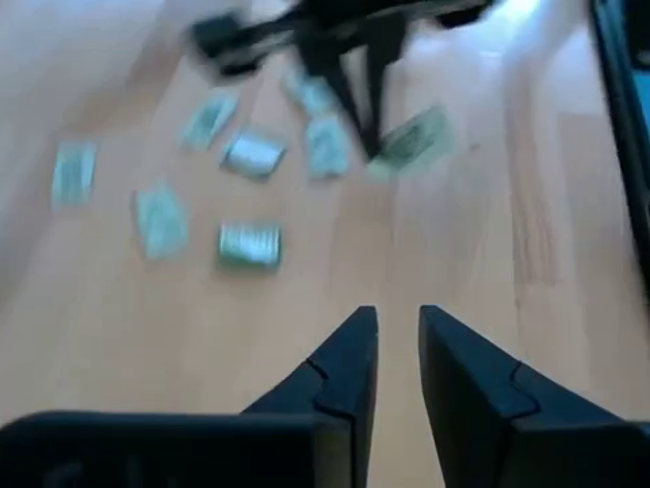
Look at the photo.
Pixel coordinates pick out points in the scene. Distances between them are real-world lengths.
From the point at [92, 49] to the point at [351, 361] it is 52.8 cm.
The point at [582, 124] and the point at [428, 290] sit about 22.9 cm from each other.
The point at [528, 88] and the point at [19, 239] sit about 47.3 cm from each other.
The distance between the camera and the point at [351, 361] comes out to 7.4 cm.
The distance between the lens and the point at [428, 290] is 32.3 cm.
